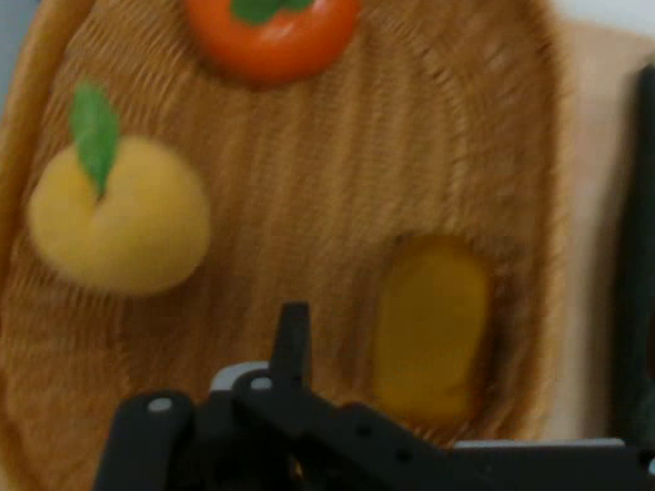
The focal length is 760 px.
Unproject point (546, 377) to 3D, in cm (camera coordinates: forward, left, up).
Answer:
(30.6, -8.8, -5.3)

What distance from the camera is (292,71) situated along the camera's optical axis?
1.323 ft

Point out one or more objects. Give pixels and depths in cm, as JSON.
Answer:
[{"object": "orange persimmon", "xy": [274, 0], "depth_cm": 38.4}, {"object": "basket", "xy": [326, 184], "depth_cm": 41.1}, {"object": "yellow fruit", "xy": [119, 229], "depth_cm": 34.6}]

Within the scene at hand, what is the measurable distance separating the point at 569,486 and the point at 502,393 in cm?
22.8

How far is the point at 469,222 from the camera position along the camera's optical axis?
394 mm

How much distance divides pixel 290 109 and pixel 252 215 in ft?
0.209

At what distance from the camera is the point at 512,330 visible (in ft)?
1.115

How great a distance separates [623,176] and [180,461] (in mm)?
335

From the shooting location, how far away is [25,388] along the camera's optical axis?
1.232 ft

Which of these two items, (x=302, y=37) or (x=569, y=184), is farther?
(x=302, y=37)

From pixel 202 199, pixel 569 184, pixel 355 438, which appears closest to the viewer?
pixel 355 438

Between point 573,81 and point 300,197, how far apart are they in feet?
0.493

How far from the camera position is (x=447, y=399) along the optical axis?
0.326 m

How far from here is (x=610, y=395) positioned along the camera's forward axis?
0.365m

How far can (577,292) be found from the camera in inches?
15.21

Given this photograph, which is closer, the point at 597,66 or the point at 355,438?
the point at 355,438

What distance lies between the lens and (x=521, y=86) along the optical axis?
0.376 m

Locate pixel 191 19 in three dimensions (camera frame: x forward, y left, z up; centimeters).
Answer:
(39.6, 6.9, 11.6)
